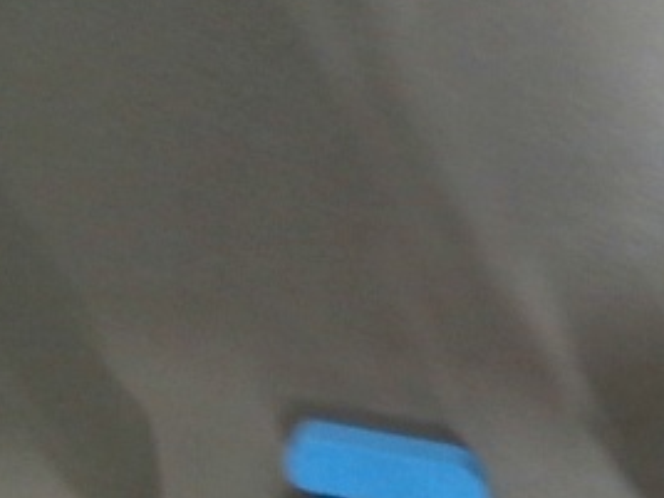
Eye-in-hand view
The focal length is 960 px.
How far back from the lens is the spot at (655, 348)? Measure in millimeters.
150 mm
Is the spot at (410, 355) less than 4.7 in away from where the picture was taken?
nope
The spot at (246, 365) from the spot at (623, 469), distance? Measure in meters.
0.064 m
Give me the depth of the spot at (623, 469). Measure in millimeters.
155 mm
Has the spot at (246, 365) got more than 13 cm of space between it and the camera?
yep
